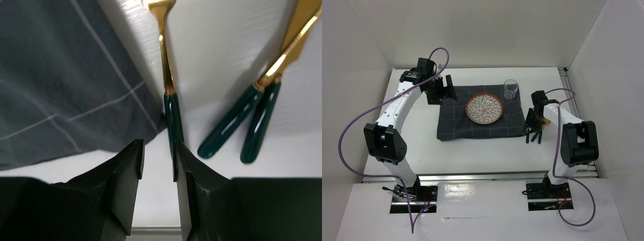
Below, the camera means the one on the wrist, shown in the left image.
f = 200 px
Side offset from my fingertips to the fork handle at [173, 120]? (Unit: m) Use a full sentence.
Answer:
The sideways correction needed to align the end effector with the fork handle at [173, 120] is 0.012 m right.
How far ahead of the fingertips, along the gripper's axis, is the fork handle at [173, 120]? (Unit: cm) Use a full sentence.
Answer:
To be level with the fork handle at [173, 120], the gripper must still advance 2.0 cm.
